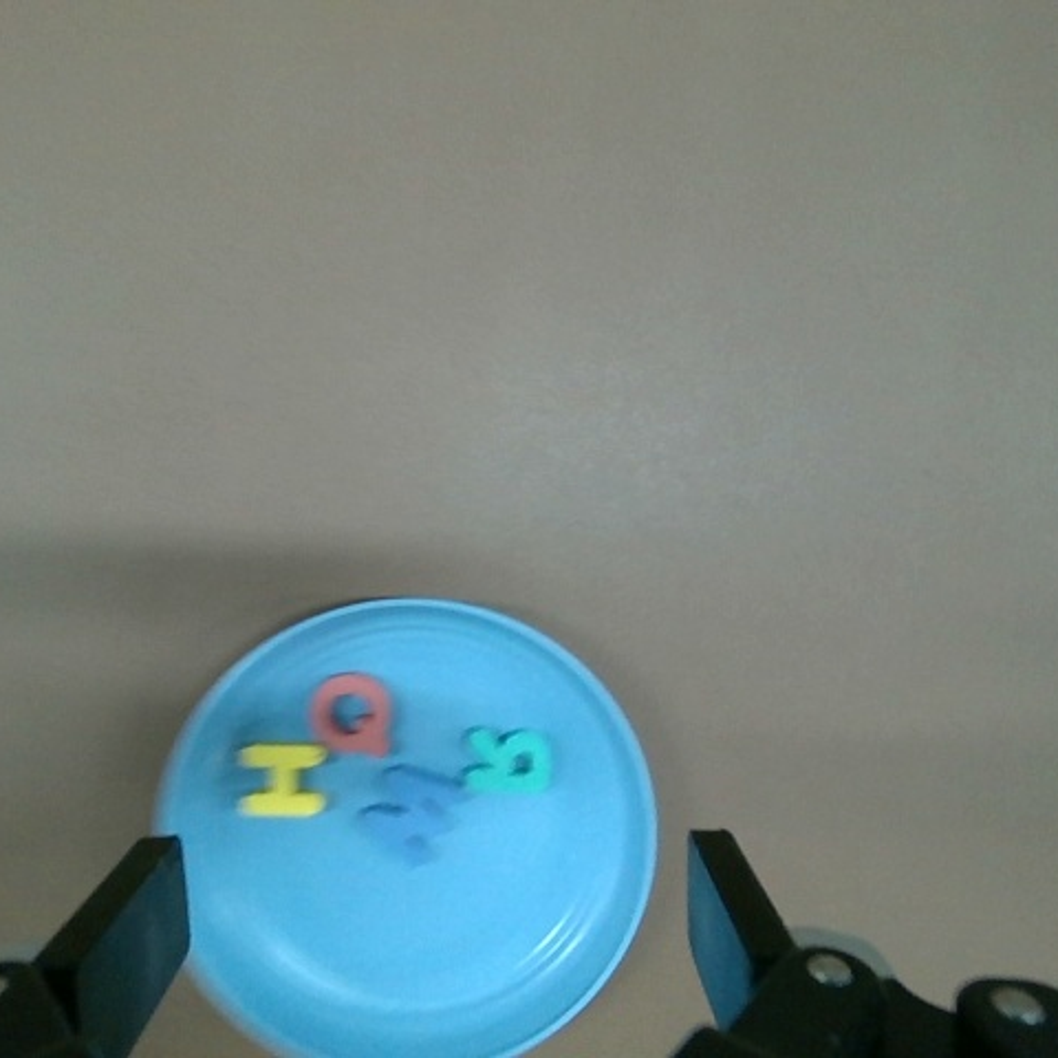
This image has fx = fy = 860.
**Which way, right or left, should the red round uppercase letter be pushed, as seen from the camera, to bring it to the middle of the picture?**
Right.

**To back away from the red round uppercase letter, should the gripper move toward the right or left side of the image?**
Right.

